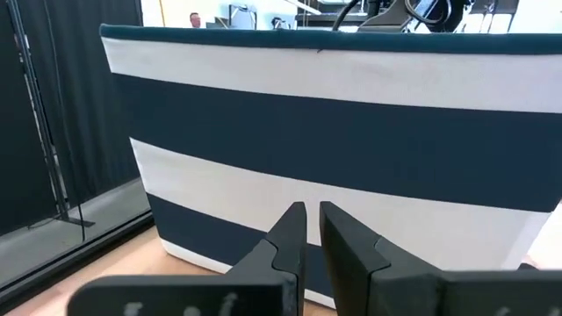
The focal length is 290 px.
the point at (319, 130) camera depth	19.4 cm.
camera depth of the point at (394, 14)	36.5 cm.
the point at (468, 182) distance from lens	18.0 cm.
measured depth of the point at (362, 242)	7.1 cm.
